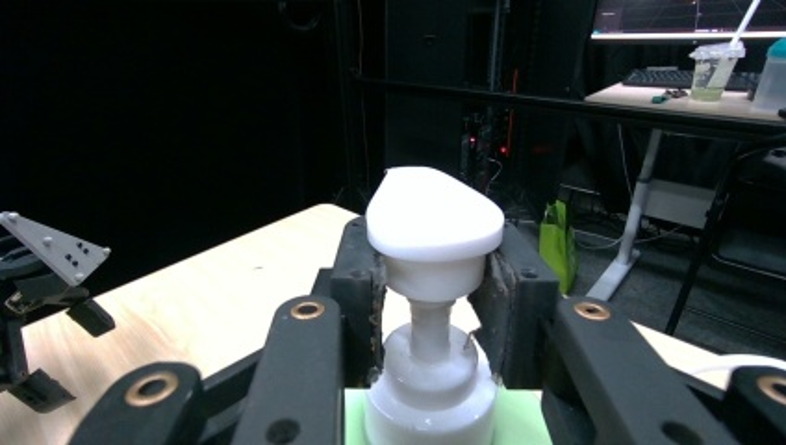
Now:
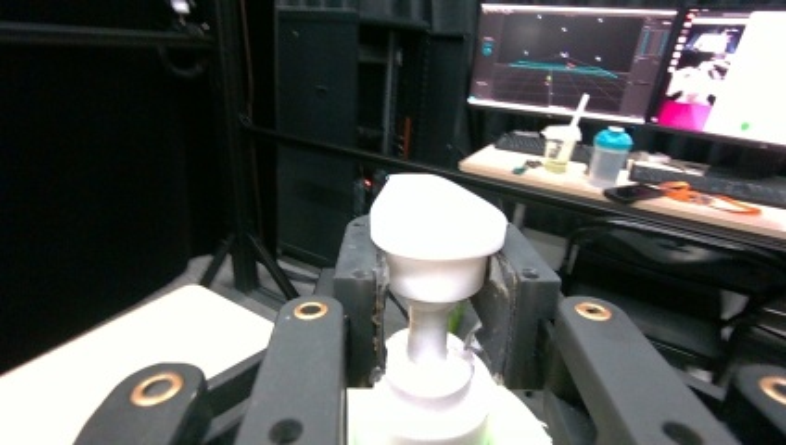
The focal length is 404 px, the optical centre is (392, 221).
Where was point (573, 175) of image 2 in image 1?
[731, 101]
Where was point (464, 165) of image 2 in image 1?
[590, 99]
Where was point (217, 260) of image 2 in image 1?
hidden
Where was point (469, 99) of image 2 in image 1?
[593, 34]
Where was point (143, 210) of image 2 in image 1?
[266, 161]
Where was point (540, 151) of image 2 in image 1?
[682, 82]
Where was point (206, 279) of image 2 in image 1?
hidden
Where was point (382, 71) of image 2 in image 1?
[489, 21]
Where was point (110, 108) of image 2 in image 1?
[240, 63]
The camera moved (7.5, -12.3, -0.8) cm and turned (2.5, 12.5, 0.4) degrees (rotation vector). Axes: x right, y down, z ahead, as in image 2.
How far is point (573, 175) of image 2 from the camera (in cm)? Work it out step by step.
In image 1: (731, 101)
Lens distortion: small
Without the rotation = (731, 101) rotated by (-2.5, -12.5, -0.4) degrees = (599, 133)
Disparity in y = 133 - 175 = -42 px
Pixels from centre = 133 - 221 = -88 px
Depth = (focal length * move down - pixels from centre * move ahead) / disparity = (404 * (-12.3) - (-88) * (-0.8)) / (-42) = (-4969.2 - 70.4) / (-42) = -5039.6 / (-42) = 120.0 cm
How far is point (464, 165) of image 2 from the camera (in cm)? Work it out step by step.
In image 1: (590, 99)
Lens distortion: small
Without the rotation = (590, 99) rotated by (-2.5, -12.5, -0.4) degrees = (488, 125)
Disparity in y = 125 - 165 = -40 px
Pixels from centre = 125 - 221 = -96 px
Depth = (focal length * move down - pixels from centre * move ahead) / disparity = (404 * (-12.3) - (-96) * (-0.8)) / (-40) = (-4969.2 - 76.8) / (-40) = -5046 / (-40) = 126.2 cm
